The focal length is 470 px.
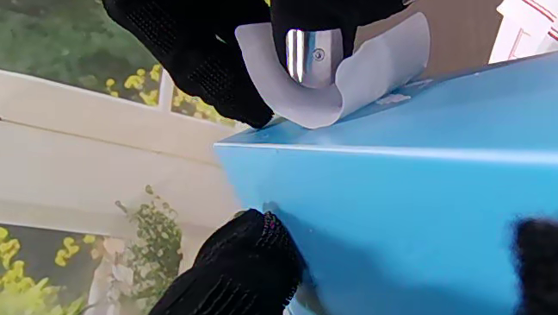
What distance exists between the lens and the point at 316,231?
97mm

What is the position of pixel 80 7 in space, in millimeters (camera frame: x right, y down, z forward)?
(-186, -142, 489)

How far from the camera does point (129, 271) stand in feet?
1.39

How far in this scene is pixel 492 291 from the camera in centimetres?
5.7

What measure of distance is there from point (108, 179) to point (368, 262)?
0.40m

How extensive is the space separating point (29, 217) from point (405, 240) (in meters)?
0.40

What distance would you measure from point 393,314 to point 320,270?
0.02 m

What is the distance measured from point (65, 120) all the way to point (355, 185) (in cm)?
41.9

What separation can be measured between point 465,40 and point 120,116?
1.036ft

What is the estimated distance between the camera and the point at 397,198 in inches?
2.74

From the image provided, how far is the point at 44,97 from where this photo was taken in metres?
0.45

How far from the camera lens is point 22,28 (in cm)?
46.1

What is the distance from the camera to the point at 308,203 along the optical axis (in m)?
0.10

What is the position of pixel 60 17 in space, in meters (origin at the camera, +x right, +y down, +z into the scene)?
(-0.199, -0.128, 0.478)

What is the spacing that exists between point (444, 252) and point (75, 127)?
1.425 feet

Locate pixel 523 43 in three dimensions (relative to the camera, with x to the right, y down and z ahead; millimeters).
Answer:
(157, -73, 288)

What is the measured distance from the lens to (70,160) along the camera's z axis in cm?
43.6

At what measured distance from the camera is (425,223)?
6.5 cm
